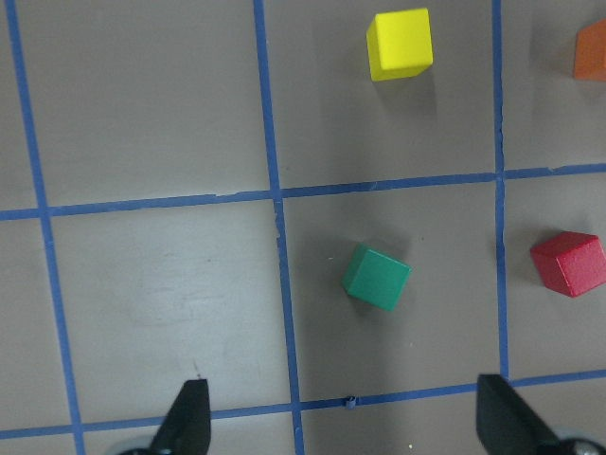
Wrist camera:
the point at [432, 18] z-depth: 44.6 centimeters
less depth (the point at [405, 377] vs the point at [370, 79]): The point at [370, 79]
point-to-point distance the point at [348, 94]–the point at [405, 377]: 32.9 centimeters
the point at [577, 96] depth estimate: 46.9 centimeters
